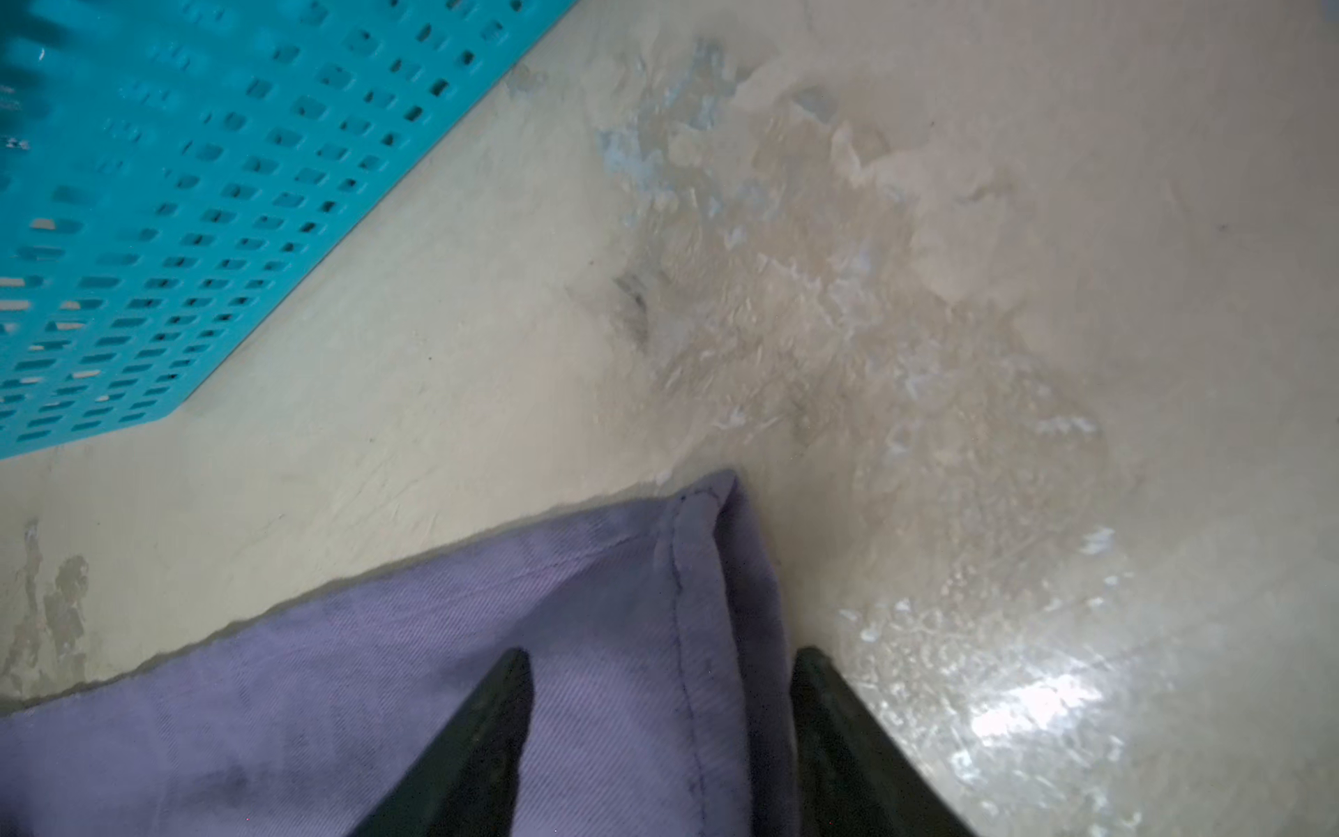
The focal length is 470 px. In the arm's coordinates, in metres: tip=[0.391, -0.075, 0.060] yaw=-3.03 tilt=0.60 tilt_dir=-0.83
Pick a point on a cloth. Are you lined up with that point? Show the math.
Cloth: pixel (262, 736)
Going straight down, the gripper lands at: (689, 635)
Offset right in the picture: about -0.193 m
Offset up in the picture: about -0.076 m
Picture right, in the arm's axes = (cos(yaw), sin(yaw)) = (cos(-3.03), sin(-3.03)) = (-0.994, -0.111)
Picture up, in the arm's axes = (-sin(yaw), cos(yaw)) = (0.111, -0.994)
Move = offset right * picture right + offset up * picture up = -0.193 * (-0.994, -0.111) + (-0.076) * (0.111, -0.994) = (0.183, 0.097) m
Target = tip + move = (0.391, -0.075) + (0.183, 0.097) = (0.574, 0.022) m
Distance to move = sqrt(0.183^2 + 0.097^2) = 0.207 m
Lined up (within 0.02 m)? 0.207 >= 0.02, so no
